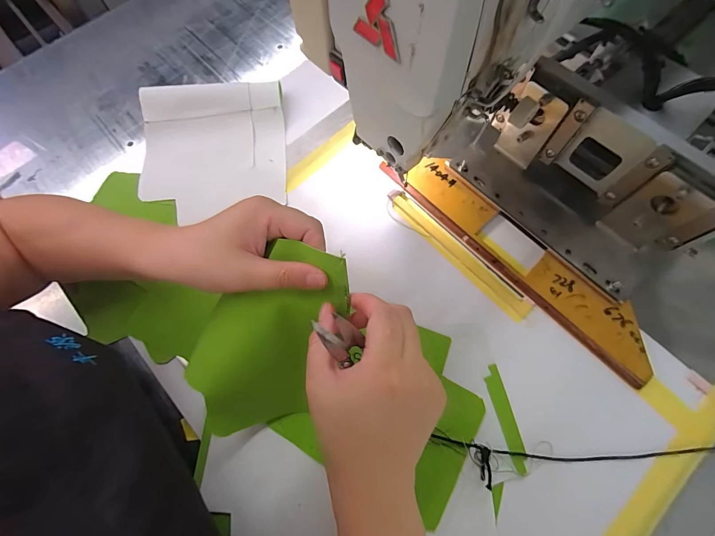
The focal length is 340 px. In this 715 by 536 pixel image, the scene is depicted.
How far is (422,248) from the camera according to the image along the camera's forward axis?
1.198ft

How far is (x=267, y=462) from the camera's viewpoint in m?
0.30

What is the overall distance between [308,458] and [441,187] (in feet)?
1.01

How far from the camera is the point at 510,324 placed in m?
0.34

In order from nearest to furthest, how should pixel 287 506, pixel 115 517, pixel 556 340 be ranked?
pixel 115 517
pixel 287 506
pixel 556 340

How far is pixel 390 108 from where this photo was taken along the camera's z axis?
248 mm

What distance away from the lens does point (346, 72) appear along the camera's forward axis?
261 mm

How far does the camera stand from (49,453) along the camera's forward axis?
19.6 cm

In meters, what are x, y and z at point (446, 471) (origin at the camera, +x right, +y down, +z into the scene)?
(0.076, 0.173, 0.286)

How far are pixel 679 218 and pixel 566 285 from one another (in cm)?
10.1

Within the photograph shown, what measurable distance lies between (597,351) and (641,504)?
12.4cm

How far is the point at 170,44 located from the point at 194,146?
0.19 m

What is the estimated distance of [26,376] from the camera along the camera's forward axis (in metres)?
0.21

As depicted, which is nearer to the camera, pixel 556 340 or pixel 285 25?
pixel 556 340

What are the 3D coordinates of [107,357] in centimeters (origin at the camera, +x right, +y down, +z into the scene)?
(-20.1, 7.2, 27.0)

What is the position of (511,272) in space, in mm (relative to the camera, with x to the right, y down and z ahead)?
(160, 4, 349)

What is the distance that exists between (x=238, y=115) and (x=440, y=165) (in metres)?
0.26

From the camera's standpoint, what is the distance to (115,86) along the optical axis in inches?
18.16

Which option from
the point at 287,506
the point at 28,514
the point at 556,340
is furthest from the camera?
the point at 556,340

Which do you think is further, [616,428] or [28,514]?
[616,428]

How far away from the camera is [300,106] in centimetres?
43.7

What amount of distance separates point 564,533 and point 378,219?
324 mm

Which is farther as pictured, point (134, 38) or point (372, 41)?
point (134, 38)
